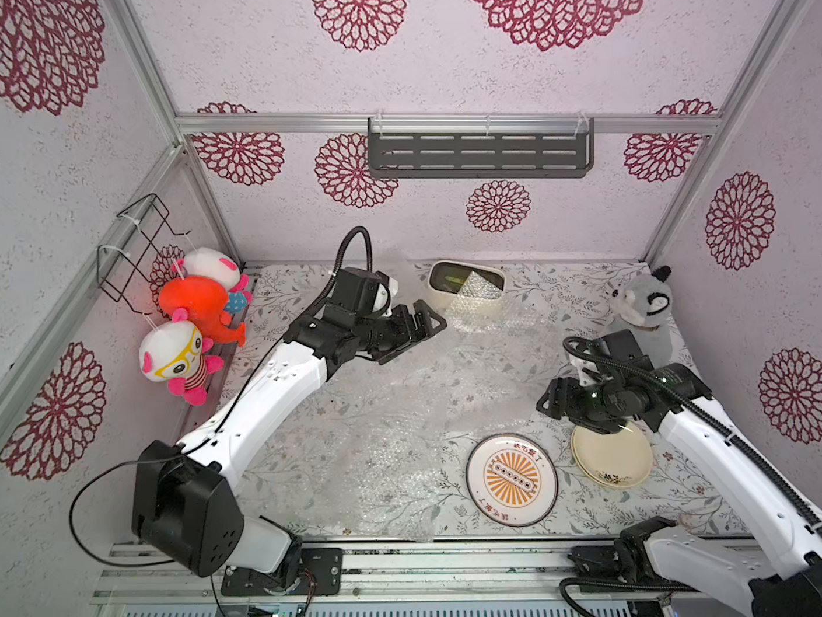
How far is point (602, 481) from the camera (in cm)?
84.1
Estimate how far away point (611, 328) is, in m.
0.988
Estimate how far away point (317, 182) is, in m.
1.082
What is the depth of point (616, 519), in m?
0.814
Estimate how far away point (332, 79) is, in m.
0.891
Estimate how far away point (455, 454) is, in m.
0.893
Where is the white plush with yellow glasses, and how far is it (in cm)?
(174, 352), 80.1 cm
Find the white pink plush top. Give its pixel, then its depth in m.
(205, 261), 0.959 m
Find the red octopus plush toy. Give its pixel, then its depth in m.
(183, 292), 0.908 m
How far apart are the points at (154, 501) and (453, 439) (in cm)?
59.5
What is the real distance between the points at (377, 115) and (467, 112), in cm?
19.5
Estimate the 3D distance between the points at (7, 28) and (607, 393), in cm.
97.4
